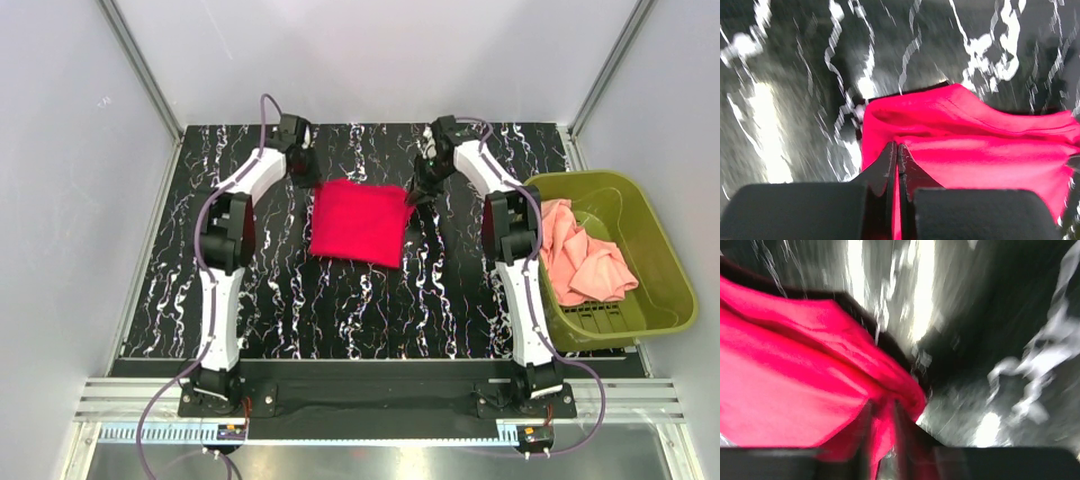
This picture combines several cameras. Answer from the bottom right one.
how far sideways is the red t-shirt @ (776, 382) from the tool tip
A) left: 75 millimetres
B) right: 75 millimetres
-> A)
How far must I push the gripper forward so the fingertips line up with the red t-shirt @ (776, 382)?
A) 24 millimetres
B) 50 millimetres
C) 208 millimetres
D) 102 millimetres
-> A)
